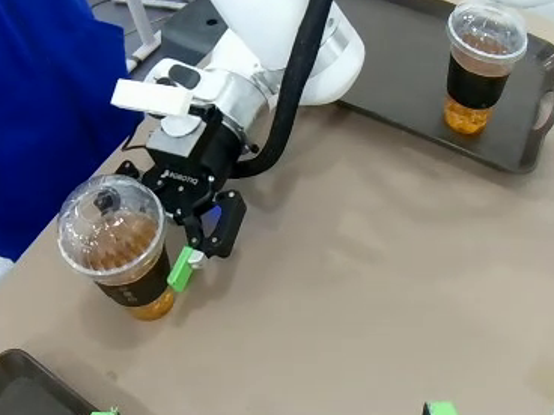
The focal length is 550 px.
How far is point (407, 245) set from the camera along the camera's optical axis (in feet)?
1.922

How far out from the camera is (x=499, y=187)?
62.6 cm

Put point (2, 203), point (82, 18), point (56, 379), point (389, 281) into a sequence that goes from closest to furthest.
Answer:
point (56, 379), point (389, 281), point (82, 18), point (2, 203)

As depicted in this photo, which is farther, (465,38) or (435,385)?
(465,38)

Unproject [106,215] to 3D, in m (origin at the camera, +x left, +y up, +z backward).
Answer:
(0.142, -0.006, -0.441)

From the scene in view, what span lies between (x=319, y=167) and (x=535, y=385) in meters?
0.346

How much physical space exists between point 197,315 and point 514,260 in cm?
35.2

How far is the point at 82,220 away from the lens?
0.435 m

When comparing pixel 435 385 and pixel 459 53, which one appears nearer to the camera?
pixel 435 385

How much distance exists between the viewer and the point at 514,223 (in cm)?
59.8

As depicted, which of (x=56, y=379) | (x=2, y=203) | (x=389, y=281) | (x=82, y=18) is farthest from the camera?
(x=2, y=203)

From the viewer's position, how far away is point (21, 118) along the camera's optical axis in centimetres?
63.4

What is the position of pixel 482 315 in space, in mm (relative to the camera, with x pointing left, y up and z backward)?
(-217, -109, -538)

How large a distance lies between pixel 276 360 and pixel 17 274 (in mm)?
317

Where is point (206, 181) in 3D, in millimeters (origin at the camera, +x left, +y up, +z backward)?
(65, 25, -505)

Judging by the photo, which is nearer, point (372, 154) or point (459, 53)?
point (459, 53)

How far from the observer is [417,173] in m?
0.640

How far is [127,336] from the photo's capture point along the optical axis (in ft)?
1.762

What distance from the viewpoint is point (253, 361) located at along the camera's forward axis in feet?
1.706

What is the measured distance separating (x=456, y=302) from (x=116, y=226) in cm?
35.0

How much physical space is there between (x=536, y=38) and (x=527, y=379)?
0.514 meters

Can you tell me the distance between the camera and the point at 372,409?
489 mm

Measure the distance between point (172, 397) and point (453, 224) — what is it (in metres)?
0.359
